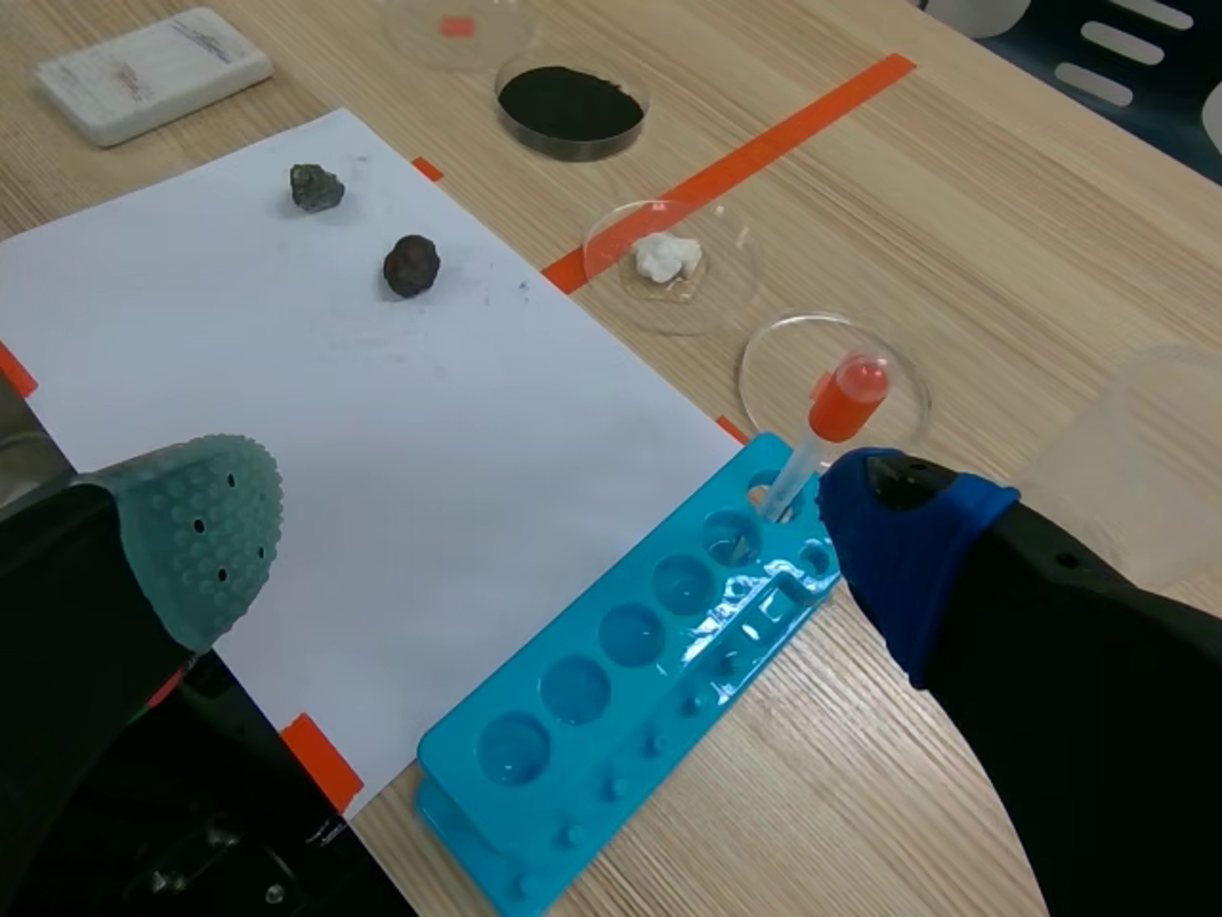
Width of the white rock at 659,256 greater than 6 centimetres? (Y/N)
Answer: N
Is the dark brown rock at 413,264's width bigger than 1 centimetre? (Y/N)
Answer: Y
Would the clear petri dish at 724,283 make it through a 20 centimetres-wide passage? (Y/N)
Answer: Y
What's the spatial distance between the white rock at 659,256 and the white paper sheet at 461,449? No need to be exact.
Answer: 14 centimetres
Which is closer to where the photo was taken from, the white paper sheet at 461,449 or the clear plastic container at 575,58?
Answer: the white paper sheet
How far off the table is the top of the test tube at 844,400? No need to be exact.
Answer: 16 centimetres
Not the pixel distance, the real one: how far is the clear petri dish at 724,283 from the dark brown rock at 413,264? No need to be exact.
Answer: 15 centimetres
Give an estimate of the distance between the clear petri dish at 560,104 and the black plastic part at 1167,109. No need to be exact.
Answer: 104 centimetres
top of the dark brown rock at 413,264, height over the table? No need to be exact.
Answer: 2 centimetres
